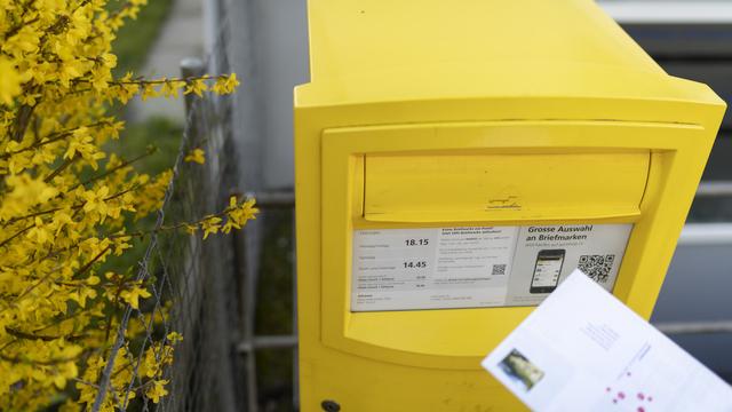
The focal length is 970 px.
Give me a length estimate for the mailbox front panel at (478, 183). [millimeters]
396 mm
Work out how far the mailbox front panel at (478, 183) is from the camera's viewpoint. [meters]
0.954 m
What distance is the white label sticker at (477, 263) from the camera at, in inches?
40.5 in
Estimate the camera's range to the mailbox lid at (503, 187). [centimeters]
95.9 cm
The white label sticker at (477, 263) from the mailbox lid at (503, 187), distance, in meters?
0.108 m
